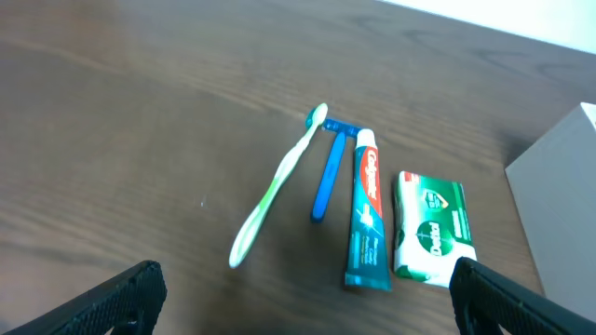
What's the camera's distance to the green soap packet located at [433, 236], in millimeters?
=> roughly 221 millimeters
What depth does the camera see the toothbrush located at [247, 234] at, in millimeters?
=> roughly 221 millimeters
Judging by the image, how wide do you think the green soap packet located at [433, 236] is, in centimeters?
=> roughly 5.5 centimeters
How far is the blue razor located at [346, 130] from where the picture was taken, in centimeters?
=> roughly 30.2 centimeters
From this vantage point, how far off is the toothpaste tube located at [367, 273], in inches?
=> roughly 8.6 inches
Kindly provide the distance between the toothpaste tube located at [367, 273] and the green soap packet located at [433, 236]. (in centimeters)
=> roughly 5.6 centimeters
